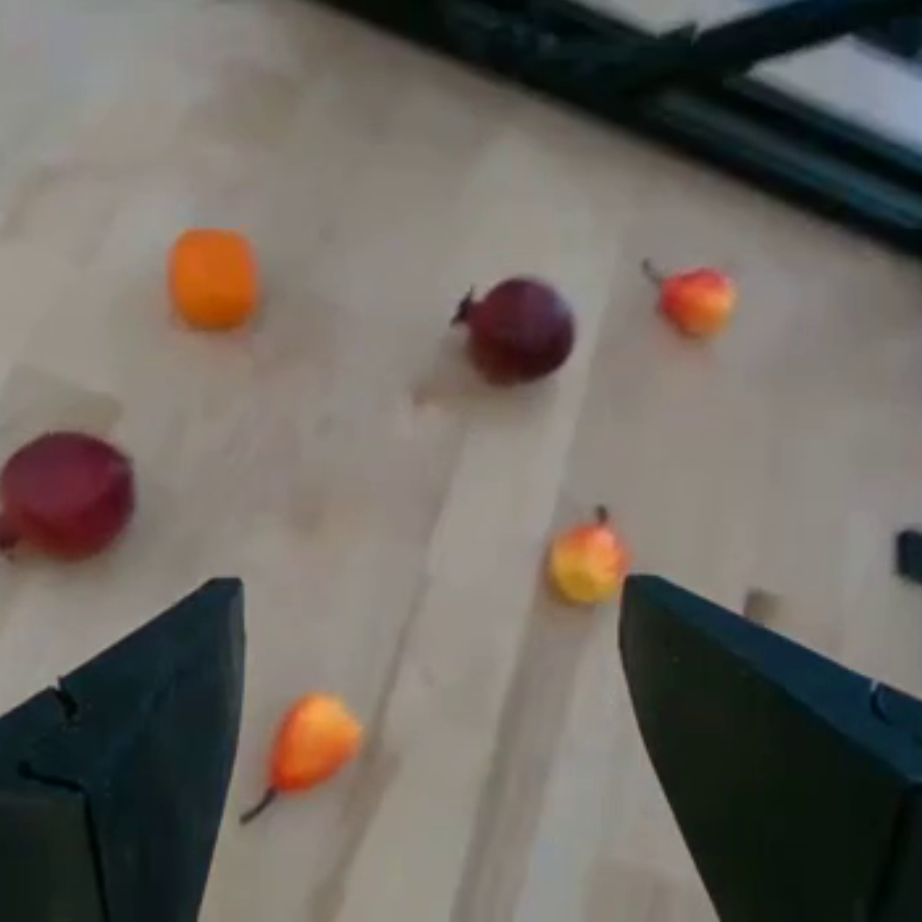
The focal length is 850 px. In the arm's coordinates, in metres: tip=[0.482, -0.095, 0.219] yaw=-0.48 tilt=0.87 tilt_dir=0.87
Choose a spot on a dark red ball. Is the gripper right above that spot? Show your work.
Dark red ball: at (64, 492)
Spot straight below the gripper: (226, 802)
Error right in the image ≈ -0.067 m
Error up in the image ≈ 0.094 m
Image right, in the arm's axes = (cos(yaw), sin(yaw)) = (cos(-0.48), sin(-0.48)) = (0.887, -0.462)
Image up, in the arm's axes = (-sin(yaw), cos(yaw)) = (0.462, 0.887)
Move = error right · image right + error up · image up = -0.067 · (0.887, -0.462) + 0.094 · (0.462, 0.887) = (-0.016, 0.114) m
New position = tip + move = (0.482, -0.095) + (-0.016, 0.114) = (0.466, 0.019) m
Distance to move = √((-0.016)² + 0.114²) = 0.115 m
Lined up (within 0.02 m)? 0.115 ≥ 0.02, so no
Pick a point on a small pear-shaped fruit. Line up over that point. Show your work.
Small pear-shaped fruit: at (308, 747)
Spot straight below the gripper: (226, 802)
Error right in the image ≈ 0.024 m
Error up in the image ≈ 0.015 m
Image right, in the arm's axes = (cos(yaw), sin(yaw)) = (cos(-0.48), sin(-0.48)) = (0.887, -0.462)
Image up, in the arm's axes = (-sin(yaw), cos(yaw)) = (0.462, 0.887)
Move = error right · image right + error up · image up = 0.024 · (0.887, -0.462) + 0.015 · (0.462, 0.887) = (0.028, 0.002) m
New position = tip + move = (0.482, -0.095) + (0.028, 0.002) = (0.510, -0.093) m
Distance to move = √(0.028² + 0.002²) = 0.028 m
Lined up before the move (within 0.02 m)? 0.028 ≥ 0.02, so no
